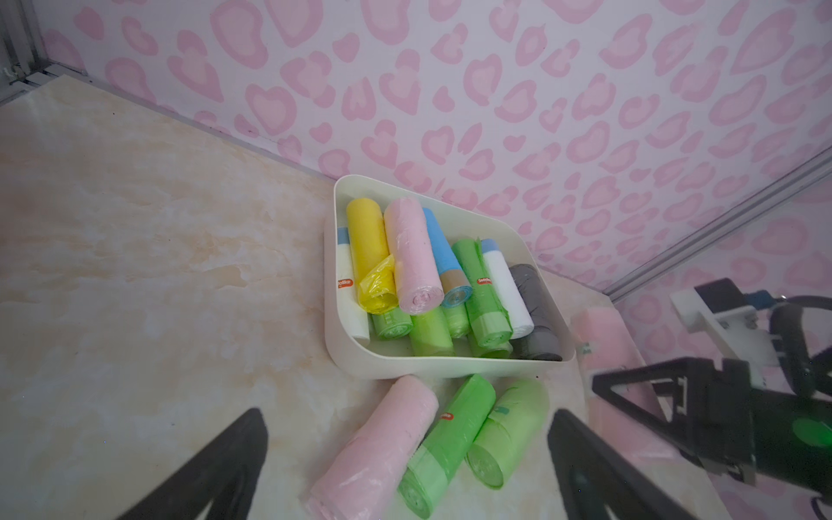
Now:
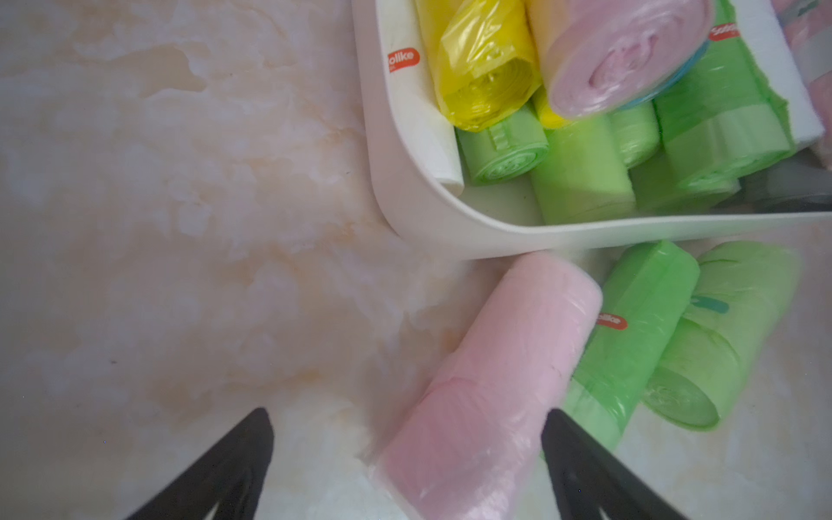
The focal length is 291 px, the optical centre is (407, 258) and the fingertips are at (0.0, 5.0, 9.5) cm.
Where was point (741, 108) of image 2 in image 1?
[490, 312]
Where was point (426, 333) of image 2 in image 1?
[346, 423]
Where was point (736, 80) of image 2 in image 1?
[488, 301]
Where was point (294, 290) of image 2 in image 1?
[275, 393]
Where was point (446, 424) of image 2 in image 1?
[350, 456]
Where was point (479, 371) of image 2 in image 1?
[369, 433]
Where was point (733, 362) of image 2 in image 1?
[509, 442]
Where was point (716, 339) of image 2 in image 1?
[500, 428]
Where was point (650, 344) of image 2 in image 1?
[465, 429]
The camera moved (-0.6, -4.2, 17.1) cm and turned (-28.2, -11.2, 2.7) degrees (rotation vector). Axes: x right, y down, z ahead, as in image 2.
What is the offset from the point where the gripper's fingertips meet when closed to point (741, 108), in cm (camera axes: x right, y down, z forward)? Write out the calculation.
Match in image 1: (490, 312)
Lens distortion: small
Corrected for the turn = (490, 312) rotated by (28.2, 11.2, -2.7) degrees = (561, 157)
Disparity in x = 561 - 741 = -180 px
Pixels from centre = 561 - 407 = 154 px
Depth = (focal length * move right - pixels from centre * move ahead) / disparity = (291 * (-0.6) - 154 * 17.1) / (-180) = (-174.6 - 2633.4) / (-180) = -2808 / (-180) = 15.6 cm
Right of the camera ~ 18.0 cm
Down from the camera ~ -7.6 cm
From the fingertips = (right, down, depth) - fingertips = (18.0, -7.6, 15.6) - (0.0, 5.0, 9.5) = (18.0, -12.6, 6.1) cm
Between the fingers? no
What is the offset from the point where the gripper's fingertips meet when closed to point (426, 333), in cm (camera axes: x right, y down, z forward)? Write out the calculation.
Match in image 1: (346, 423)
Lens distortion: small, but non-square pixels can throw off triangulation
Estimated depth ~ 16.6 cm
Right of the camera ~ 1.1 cm
Down from the camera ~ 4.0 cm
From the fingertips = (right, down, depth) - fingertips = (1.1, 4.0, 16.6) - (0.0, 5.0, 9.5) = (1.1, -1.0, 7.1) cm
Between the fingers? no
